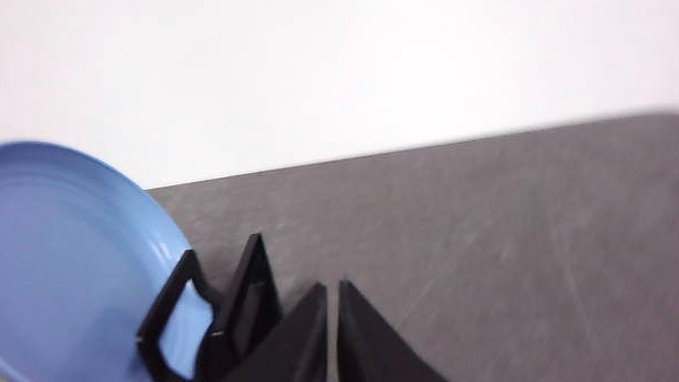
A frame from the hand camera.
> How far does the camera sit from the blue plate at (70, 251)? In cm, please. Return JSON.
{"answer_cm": 35.5}
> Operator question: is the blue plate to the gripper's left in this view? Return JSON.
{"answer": true}
